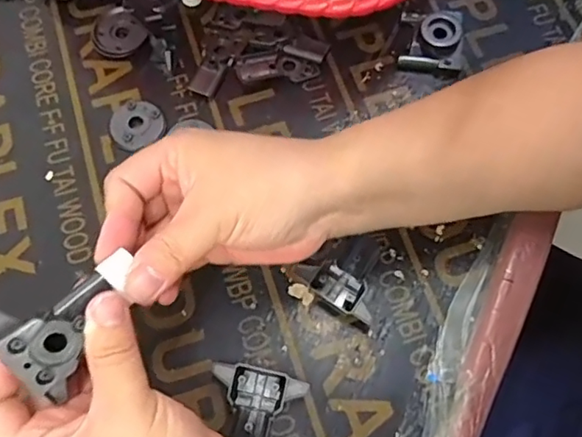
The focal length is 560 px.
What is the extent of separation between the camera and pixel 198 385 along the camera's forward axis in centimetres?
35.7

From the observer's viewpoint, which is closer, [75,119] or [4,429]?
[4,429]

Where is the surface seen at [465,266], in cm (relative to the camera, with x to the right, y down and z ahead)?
(12.0, 3.3, 38.5)

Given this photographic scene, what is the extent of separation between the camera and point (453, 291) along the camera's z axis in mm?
378

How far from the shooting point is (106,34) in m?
0.435

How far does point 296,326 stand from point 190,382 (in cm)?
7.7

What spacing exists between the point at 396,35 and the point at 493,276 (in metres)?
0.204

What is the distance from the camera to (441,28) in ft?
1.404

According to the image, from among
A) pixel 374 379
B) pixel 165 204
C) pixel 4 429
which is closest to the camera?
pixel 4 429

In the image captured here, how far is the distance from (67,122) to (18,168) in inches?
1.91

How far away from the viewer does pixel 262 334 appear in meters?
0.367

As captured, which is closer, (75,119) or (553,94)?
(553,94)

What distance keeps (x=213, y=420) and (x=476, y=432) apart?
0.163 meters

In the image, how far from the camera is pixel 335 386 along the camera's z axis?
357 mm

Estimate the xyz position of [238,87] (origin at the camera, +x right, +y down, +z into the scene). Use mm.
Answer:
(-41, -102, 430)

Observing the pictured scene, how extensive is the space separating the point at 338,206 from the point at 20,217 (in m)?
0.239

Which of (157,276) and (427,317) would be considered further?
(427,317)

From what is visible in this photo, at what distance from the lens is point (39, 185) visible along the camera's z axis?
40.2 cm

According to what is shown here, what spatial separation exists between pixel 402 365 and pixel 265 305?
97 millimetres

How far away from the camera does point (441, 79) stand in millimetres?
432

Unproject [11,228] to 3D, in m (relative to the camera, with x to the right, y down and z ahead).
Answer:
(-0.196, 0.007, 0.391)

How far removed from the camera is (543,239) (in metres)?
0.379

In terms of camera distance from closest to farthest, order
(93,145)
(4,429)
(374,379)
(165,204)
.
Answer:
(4,429) → (165,204) → (374,379) → (93,145)
